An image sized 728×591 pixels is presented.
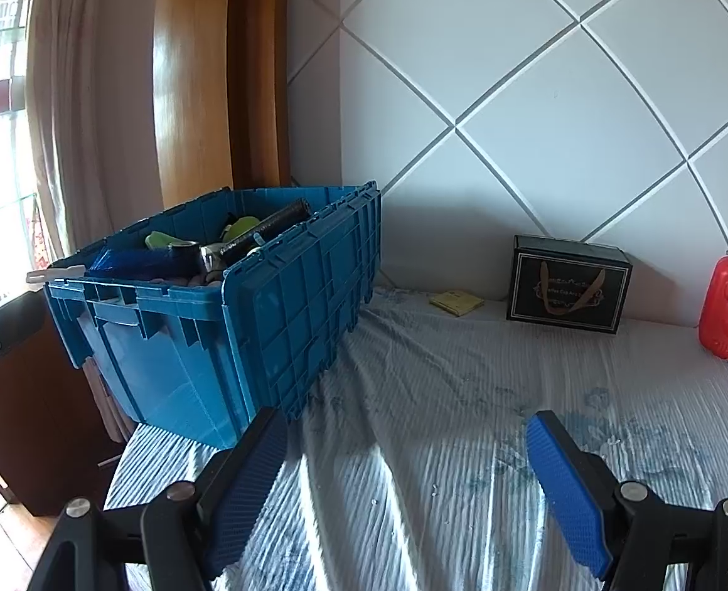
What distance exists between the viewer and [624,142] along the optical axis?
0.70m

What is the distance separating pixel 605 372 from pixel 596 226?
0.38 m

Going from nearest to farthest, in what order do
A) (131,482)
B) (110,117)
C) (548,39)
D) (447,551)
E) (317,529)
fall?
(447,551) < (317,529) < (131,482) < (548,39) < (110,117)

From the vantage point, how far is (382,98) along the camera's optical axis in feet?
2.88

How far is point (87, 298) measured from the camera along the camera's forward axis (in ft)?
1.41

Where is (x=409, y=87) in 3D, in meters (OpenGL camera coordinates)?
(0.100, 0.511, -0.844)

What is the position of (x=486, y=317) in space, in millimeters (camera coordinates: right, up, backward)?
(289, -52, -879)

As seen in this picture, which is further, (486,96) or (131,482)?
(486,96)

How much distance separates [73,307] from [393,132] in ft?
2.62

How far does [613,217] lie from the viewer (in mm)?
787

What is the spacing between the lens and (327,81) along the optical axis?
2.965 ft

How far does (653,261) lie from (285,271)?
2.930 ft

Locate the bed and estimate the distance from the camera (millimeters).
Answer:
[467,484], 465 millimeters

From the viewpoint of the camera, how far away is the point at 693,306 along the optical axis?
30.13 inches

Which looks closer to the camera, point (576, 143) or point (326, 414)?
point (326, 414)

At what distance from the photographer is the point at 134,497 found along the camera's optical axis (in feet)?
1.45

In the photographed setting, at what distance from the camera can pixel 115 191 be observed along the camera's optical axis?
1371mm

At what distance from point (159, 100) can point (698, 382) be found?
155.7cm
